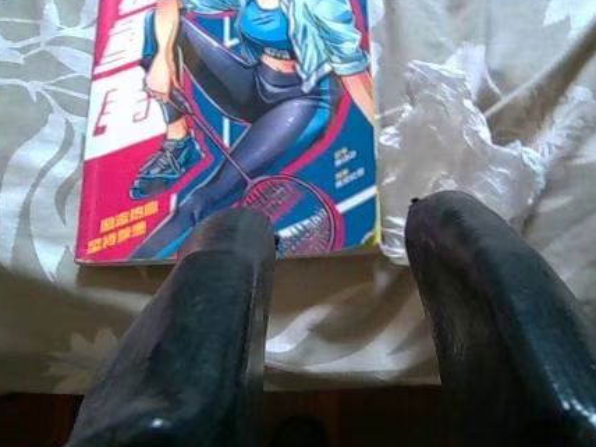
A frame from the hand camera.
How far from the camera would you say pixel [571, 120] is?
Its depth is about 11.3 in.
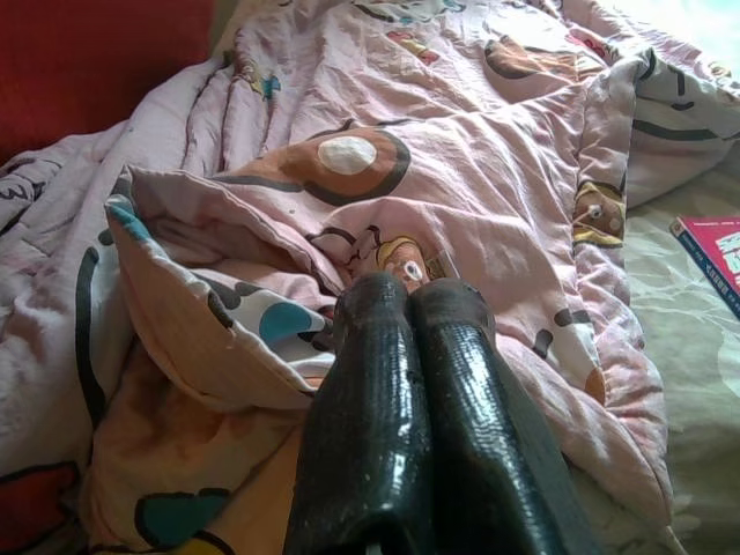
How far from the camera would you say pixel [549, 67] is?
Its depth is about 26.6 in.
